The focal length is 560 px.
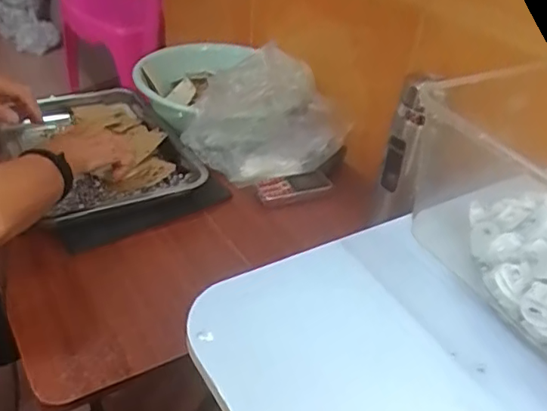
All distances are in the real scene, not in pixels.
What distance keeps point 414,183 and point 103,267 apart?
17.11 inches

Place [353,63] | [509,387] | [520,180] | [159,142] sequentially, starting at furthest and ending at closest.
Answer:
[353,63]
[159,142]
[520,180]
[509,387]

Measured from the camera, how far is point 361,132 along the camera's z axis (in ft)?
3.476

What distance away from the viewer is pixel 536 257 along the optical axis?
1.433 feet

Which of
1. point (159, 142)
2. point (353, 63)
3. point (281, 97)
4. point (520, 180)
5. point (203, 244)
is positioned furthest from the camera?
point (353, 63)

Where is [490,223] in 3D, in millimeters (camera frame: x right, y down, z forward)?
(196, 16, 506)

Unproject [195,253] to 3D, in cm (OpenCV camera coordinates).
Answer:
(-11.1, 6.8, 80.0)

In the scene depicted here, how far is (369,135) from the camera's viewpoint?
3.534 ft

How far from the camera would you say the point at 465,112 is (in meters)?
0.652

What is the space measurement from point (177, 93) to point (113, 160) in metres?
0.313

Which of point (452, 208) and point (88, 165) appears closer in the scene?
point (452, 208)

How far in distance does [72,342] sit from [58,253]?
0.378 ft

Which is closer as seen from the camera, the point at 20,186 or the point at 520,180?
the point at 20,186

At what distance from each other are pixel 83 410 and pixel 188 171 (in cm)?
54.3

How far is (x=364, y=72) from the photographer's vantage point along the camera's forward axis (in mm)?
1087

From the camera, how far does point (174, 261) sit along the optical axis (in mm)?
772

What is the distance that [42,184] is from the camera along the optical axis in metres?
0.571

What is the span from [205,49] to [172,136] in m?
0.312

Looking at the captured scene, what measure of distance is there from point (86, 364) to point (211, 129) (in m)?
0.433

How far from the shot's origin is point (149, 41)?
2.088 metres

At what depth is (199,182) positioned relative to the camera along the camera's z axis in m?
0.860

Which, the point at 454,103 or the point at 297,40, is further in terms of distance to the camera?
the point at 297,40

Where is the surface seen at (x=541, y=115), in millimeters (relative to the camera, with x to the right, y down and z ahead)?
(316, -106, 663)
